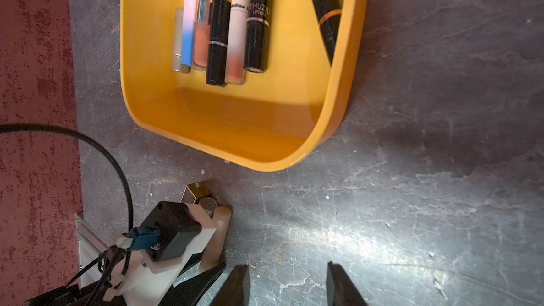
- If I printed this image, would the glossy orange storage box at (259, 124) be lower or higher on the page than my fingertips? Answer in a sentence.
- The glossy orange storage box at (259, 124) is higher in the image.
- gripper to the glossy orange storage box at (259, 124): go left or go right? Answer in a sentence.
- To bring the tool in line with the glossy orange storage box at (259, 124), nudge it left.
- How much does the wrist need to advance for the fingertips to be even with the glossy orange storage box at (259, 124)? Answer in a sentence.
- To be level with the glossy orange storage box at (259, 124), the gripper must still advance 14.5 cm.
